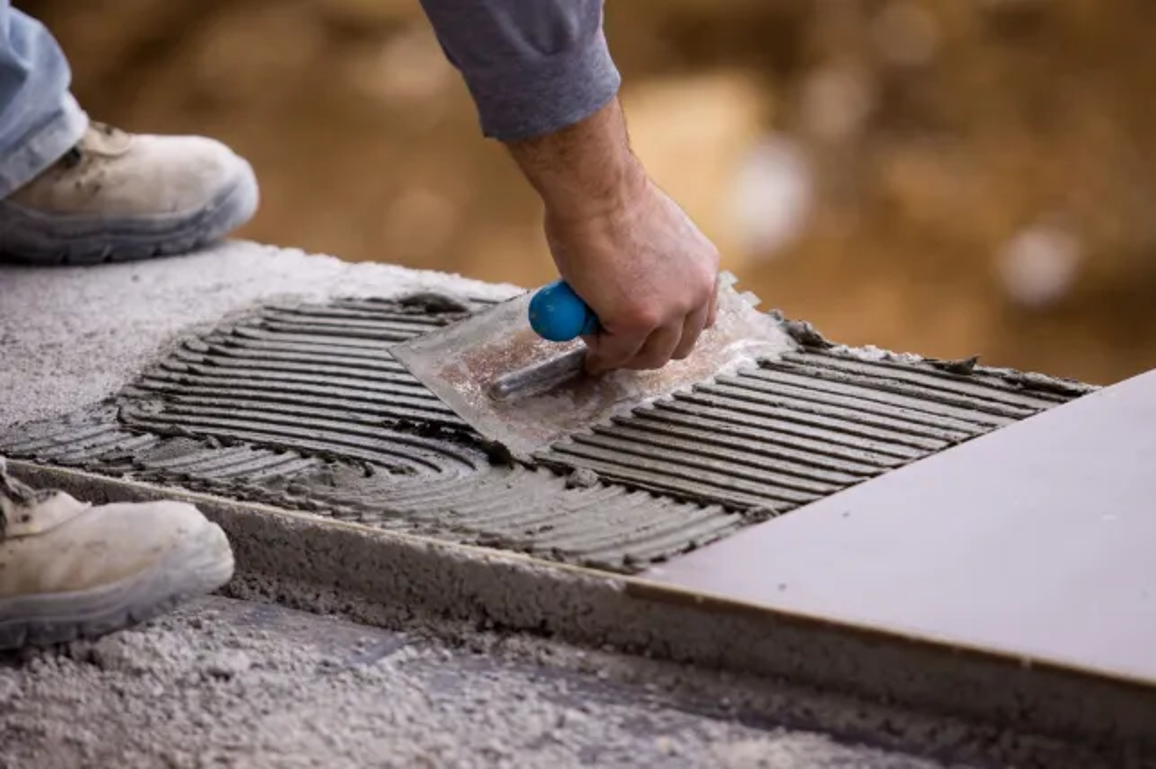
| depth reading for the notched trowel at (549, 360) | 143 centimetres |
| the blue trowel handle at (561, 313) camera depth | 136 centimetres |
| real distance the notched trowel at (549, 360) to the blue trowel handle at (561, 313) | 7 centimetres |
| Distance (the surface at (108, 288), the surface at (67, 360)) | 18 centimetres |
